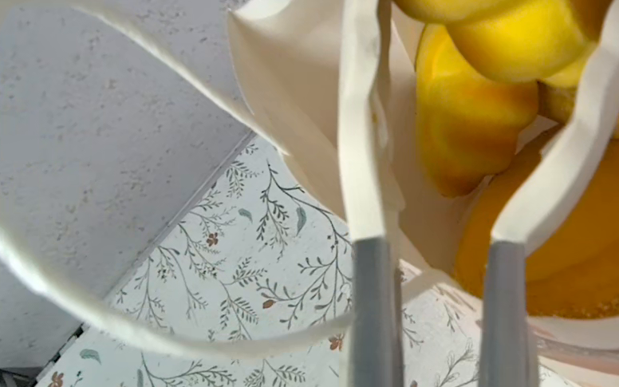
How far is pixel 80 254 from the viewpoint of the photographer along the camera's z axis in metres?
0.640

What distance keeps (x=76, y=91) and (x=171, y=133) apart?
0.328 ft

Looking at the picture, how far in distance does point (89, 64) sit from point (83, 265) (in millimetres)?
205

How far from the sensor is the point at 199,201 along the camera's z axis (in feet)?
1.970

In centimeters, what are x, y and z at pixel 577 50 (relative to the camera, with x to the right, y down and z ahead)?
(6.9, -3.5, 12.7)

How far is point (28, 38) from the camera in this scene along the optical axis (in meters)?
0.526

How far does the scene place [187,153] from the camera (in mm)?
657

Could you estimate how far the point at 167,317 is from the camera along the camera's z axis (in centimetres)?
54.3

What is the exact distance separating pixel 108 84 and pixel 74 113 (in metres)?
0.039

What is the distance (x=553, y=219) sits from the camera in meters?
0.104

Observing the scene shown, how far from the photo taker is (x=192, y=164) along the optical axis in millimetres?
665

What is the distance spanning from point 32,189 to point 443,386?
42.5cm

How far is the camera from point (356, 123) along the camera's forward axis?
0.120 meters

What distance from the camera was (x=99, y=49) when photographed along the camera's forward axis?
55.9 centimetres

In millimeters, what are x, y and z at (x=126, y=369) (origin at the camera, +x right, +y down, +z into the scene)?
(-155, 148, 540)

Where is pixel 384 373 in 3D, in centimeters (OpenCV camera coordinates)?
(1.3, 2.9, 9.1)
